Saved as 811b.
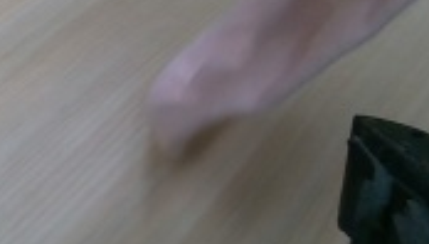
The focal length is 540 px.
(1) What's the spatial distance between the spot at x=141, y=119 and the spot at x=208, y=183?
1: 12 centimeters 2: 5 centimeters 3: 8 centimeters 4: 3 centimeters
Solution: 4: 3 centimeters
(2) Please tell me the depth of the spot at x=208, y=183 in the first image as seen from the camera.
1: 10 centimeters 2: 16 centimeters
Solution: 2: 16 centimeters
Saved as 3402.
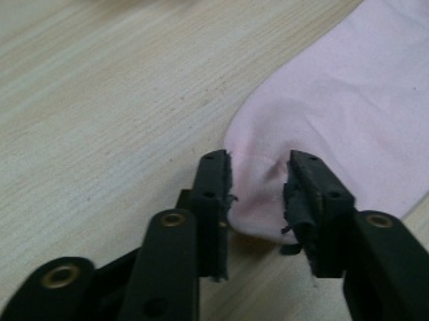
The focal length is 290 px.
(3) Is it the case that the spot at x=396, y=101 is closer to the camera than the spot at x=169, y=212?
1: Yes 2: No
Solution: 2: No
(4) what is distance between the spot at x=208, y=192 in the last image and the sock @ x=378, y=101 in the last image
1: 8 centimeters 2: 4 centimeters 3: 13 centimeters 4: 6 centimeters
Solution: 1: 8 centimeters
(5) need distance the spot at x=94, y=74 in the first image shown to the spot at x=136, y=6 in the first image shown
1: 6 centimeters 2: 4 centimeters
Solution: 2: 4 centimeters
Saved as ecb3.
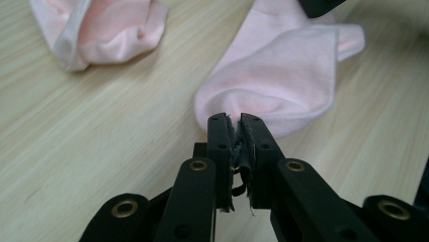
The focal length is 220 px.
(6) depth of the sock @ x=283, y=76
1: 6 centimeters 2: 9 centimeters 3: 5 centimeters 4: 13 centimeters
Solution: 4: 13 centimeters
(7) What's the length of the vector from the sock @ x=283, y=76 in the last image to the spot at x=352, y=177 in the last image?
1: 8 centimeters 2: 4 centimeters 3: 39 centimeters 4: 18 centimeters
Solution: 1: 8 centimeters
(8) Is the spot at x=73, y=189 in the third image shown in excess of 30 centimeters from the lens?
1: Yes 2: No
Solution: 2: No
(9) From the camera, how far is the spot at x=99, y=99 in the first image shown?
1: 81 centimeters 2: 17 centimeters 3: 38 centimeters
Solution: 2: 17 centimeters
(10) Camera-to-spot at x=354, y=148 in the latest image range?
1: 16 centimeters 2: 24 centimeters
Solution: 1: 16 centimeters
